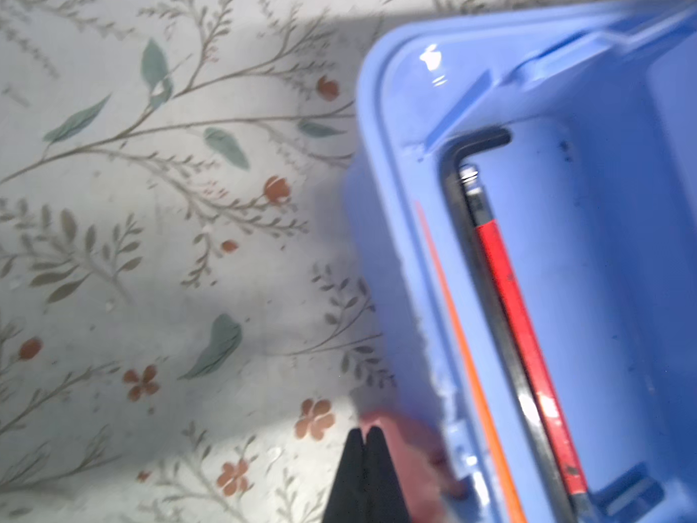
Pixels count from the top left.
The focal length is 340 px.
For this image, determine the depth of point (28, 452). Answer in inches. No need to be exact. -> Approximately 5 in.
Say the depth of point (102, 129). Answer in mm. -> Approximately 140 mm.
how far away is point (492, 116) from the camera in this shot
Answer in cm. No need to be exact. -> Approximately 16 cm.
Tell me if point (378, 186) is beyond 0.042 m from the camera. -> Yes.
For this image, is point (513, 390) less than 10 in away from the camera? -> Yes.
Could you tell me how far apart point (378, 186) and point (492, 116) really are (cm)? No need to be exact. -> Approximately 10 cm.
